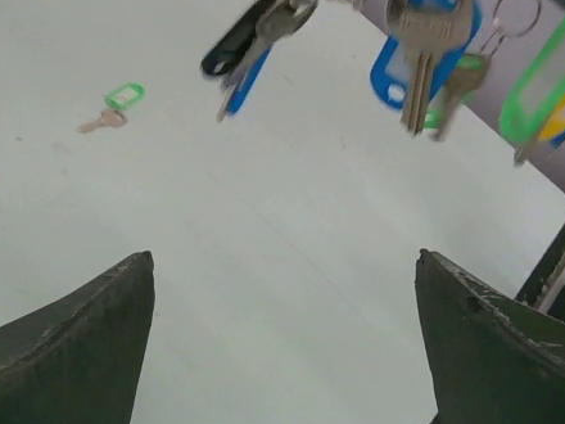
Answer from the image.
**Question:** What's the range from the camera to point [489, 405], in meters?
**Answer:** 0.095 meters

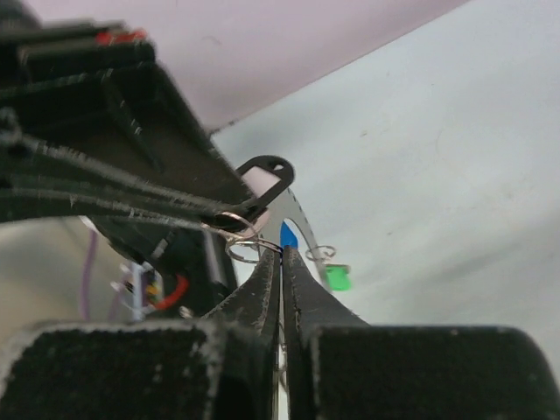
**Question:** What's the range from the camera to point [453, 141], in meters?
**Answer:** 0.480 meters

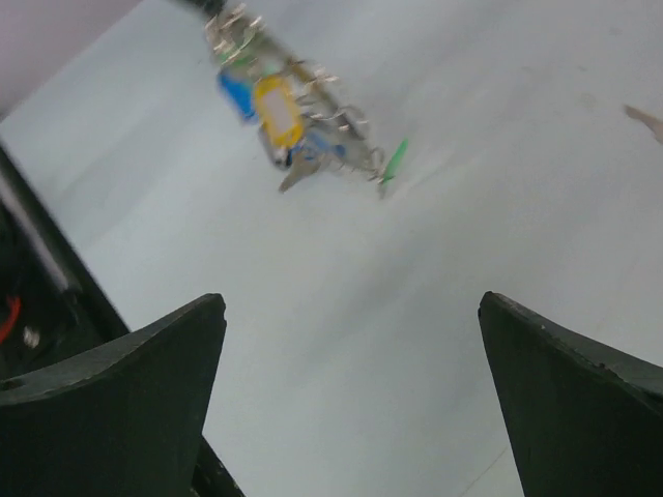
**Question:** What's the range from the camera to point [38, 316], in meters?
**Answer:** 0.437 meters

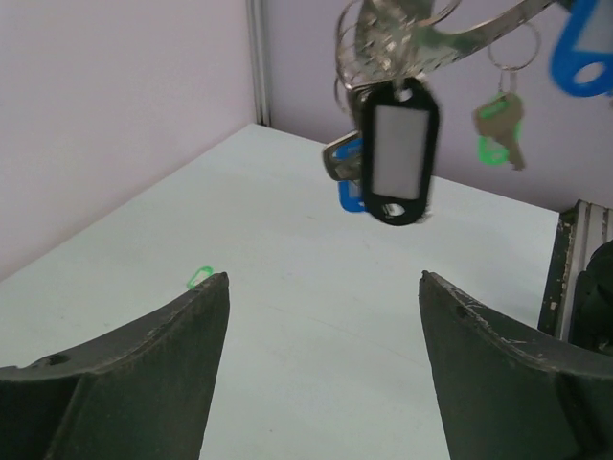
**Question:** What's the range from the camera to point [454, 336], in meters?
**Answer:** 0.107 meters

